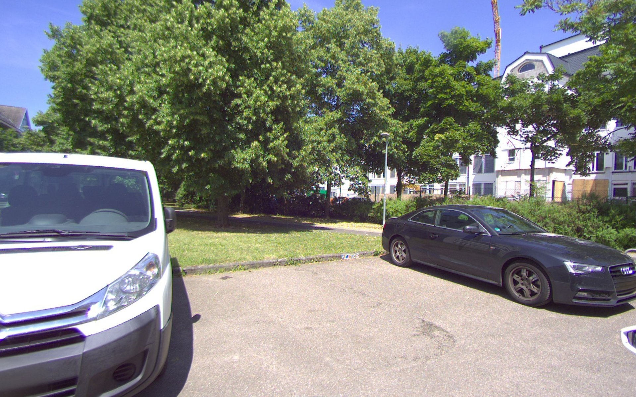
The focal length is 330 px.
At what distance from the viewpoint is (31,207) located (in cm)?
352

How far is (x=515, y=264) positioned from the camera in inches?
191

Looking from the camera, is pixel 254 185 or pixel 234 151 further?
pixel 254 185

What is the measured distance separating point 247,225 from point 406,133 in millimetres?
9843

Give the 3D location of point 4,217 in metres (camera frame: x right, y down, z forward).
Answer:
(-3.30, 0.17, 3.41)

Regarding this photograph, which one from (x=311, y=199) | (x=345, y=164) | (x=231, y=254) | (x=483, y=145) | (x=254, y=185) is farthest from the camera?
(x=254, y=185)

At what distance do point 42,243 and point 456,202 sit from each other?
51.9ft

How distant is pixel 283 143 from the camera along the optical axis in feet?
36.1

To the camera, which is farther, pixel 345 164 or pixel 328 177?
pixel 345 164

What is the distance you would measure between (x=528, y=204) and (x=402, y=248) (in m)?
8.98

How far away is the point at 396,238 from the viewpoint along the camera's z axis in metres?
7.18

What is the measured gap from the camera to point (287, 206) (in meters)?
24.1

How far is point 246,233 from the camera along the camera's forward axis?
1112 cm

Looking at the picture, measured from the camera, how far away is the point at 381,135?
55.9 ft

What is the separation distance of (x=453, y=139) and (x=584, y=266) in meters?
12.5

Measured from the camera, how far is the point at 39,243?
219cm

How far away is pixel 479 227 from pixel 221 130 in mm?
9188

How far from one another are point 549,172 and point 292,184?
39.2 m

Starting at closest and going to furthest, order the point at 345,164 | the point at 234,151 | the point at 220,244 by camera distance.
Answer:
1. the point at 220,244
2. the point at 234,151
3. the point at 345,164

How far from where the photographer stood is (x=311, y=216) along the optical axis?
20.8 metres

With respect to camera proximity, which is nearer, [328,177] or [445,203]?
[445,203]

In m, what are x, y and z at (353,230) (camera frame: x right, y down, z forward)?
(1.41, 1.21, 13.83)

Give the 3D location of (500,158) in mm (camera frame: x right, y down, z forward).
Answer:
(24845, -5587, 45100)
